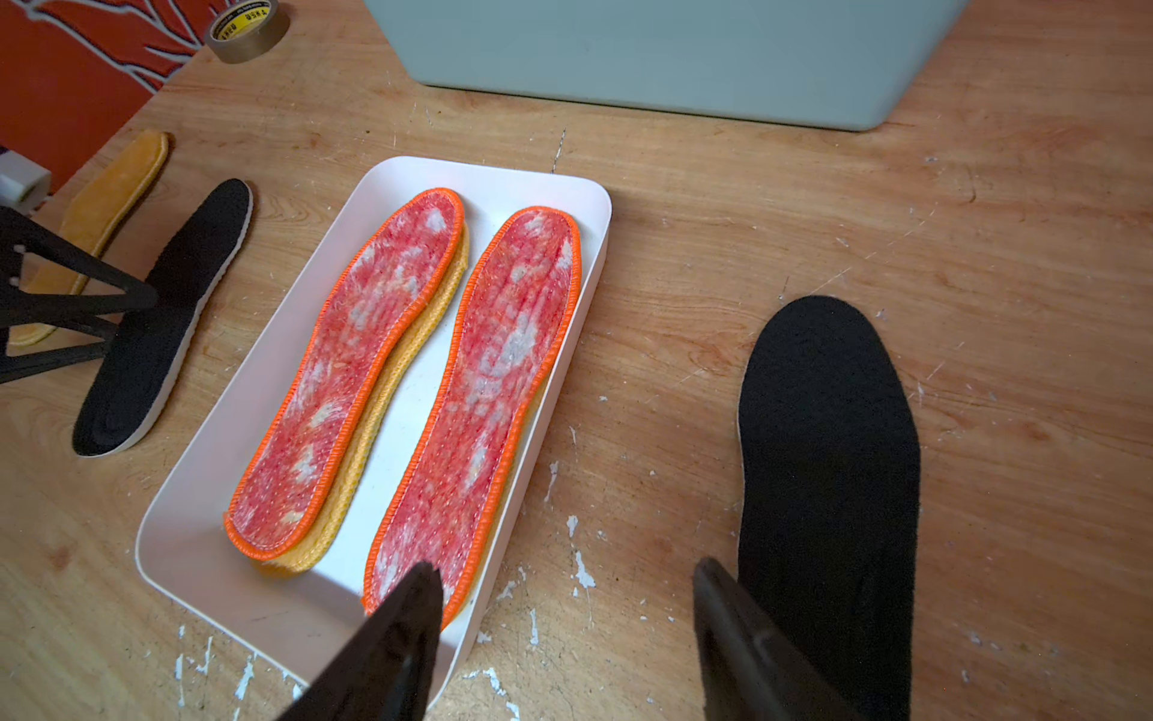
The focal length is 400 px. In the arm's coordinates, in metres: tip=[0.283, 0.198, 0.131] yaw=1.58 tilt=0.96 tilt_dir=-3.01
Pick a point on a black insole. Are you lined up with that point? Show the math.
Black insole: at (826, 557)
Where the gripper would land if lowered straight down: (606, 580)
Error right in the picture ≈ 0.101 m
Error up in the picture ≈ 0.010 m
Picture right, in the arm's axes = (cos(yaw), sin(yaw)) = (cos(1.58), sin(1.58)) = (-0.009, 1.000)
Picture up, in the arm's axes = (-sin(yaw), cos(yaw)) = (-1.000, -0.009)
Move = error right × picture right + error up × picture up = 0.101 × (-0.009, 1.000) + 0.010 × (-1.000, -0.009) = (-0.011, 0.101) m
Goal = tip + move = (0.283, 0.198) + (-0.011, 0.101) = (0.272, 0.299) m
Distance to move = √((-0.011)² + 0.101²) = 0.102 m
Lined up (within 0.02 m)? 0.102 ≥ 0.02, so no
